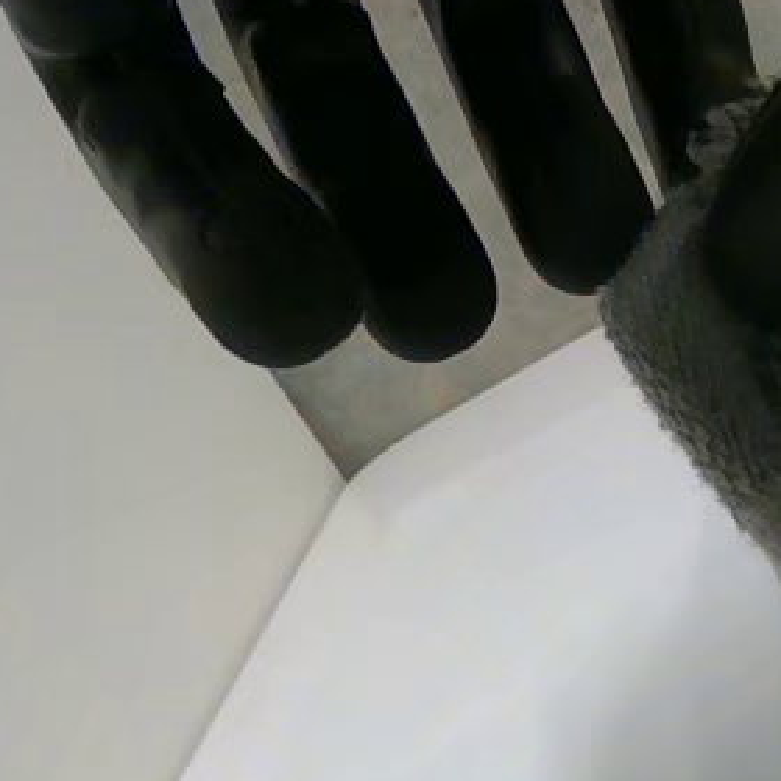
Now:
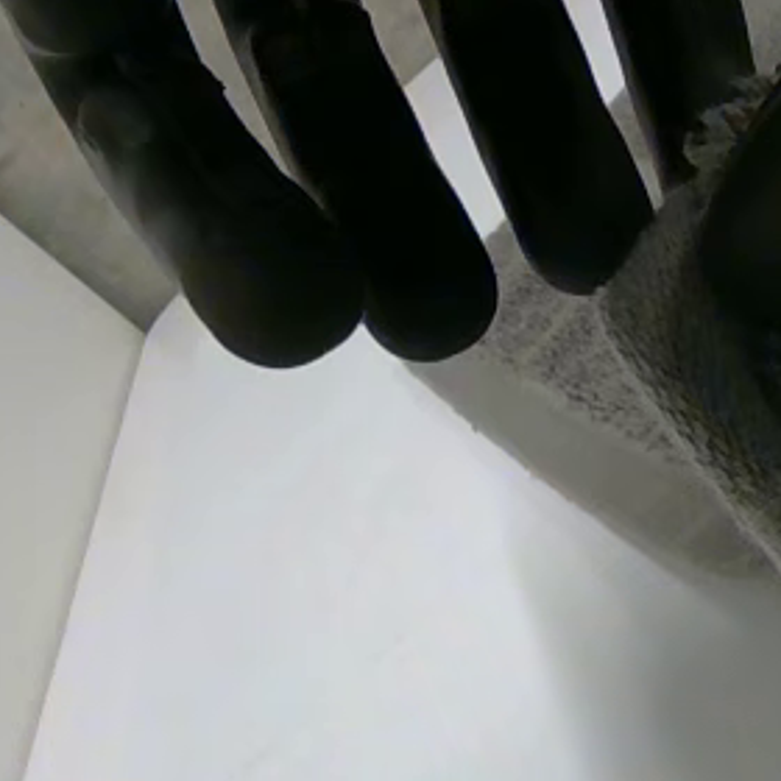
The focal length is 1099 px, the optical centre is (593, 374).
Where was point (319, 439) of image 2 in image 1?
[500, 707]
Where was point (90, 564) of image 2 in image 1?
[203, 757]
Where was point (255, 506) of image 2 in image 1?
[400, 770]
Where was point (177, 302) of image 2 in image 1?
[386, 458]
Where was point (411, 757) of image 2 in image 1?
out of view
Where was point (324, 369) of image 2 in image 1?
[527, 606]
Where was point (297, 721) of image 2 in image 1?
out of view
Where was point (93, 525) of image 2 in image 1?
[223, 704]
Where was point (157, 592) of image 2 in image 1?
out of view
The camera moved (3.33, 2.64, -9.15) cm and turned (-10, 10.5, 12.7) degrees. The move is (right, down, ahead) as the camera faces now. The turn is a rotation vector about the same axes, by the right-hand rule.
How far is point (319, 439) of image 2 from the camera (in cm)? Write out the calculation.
Match in image 1: (500, 707)
Lens distortion: small
With the camera's turn undone = (500, 707) rotated by (10, -10.5, -12.7) degrees = (355, 547)
Parallax in y = 547 - 439 = 108 px
Pixels from centre = 547 - 374 = 173 px
Depth = (focal length * move down - pixels from centre * move ahead) / parallax = (1099 * 2.64 - 173 * (-9.15)) / 108 = (2901.36 - (-1582.95)) / 108 = 4484.31 / 108 = 41.5 cm
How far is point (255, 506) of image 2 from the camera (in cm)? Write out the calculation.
Match in image 1: (400, 770)
Lens distortion: small
With the camera's turn undone = (400, 770) rotated by (10, -10.5, -12.7) degrees = (272, 631)
Parallax in y = 631 - 506 = 125 px
Pixels from centre = 631 - 374 = 257 px
Depth = (focal length * move down - pixels from centre * move ahead) / parallax = (1099 * 2.64 - 257 * (-9.15)) / 125 = (2901.36 - (-2351.55)) / 125 = 5252.91 / 125 = 42.0 cm
